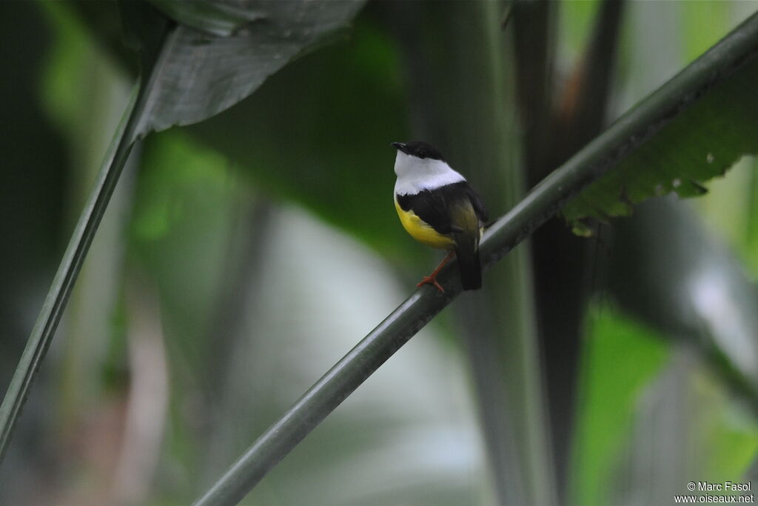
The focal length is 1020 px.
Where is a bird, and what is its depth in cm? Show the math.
Pixel: (439, 210)
Edge pixels: (407, 144), (477, 289)
Apparent size = sqrt((477 - 407)^2 + (289 - 144)^2) = 161 px
True size ≈ 9.7 cm
Depth = focal length * true size / apparent size = 1020 * 9.7 / 161 = 61.5 cm
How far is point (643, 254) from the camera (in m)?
0.832
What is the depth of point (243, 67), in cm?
66.1
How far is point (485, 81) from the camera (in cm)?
71.3
